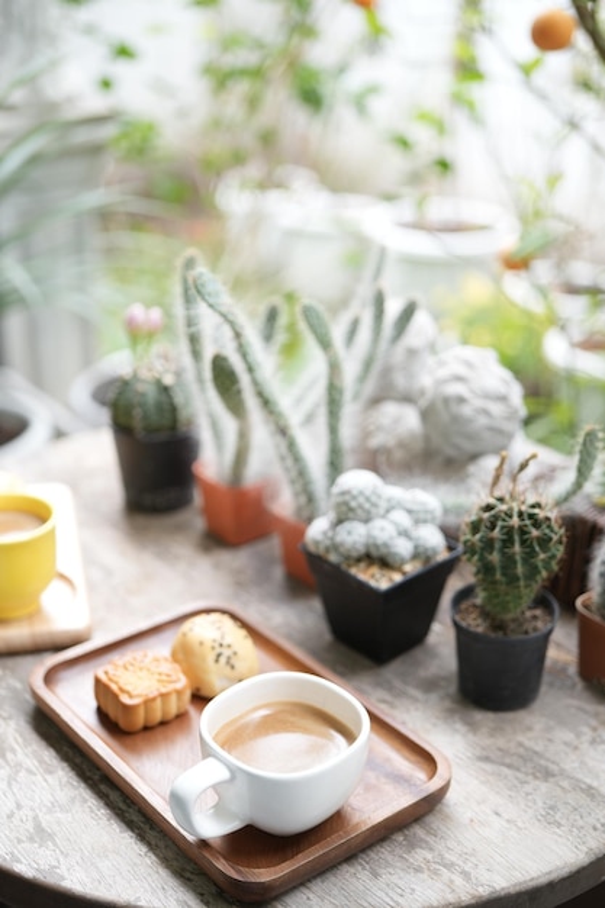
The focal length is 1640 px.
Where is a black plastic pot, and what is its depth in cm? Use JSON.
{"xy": [380, 607], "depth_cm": 106.6}
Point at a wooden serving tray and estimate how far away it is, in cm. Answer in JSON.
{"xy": [179, 746], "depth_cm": 100.9}
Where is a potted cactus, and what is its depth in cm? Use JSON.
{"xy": [292, 414], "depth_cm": 119.8}
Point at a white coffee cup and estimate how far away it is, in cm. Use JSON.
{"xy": [285, 781], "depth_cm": 89.1}
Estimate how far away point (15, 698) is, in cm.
105.3
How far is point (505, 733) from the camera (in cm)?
102.7
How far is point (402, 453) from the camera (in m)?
1.239
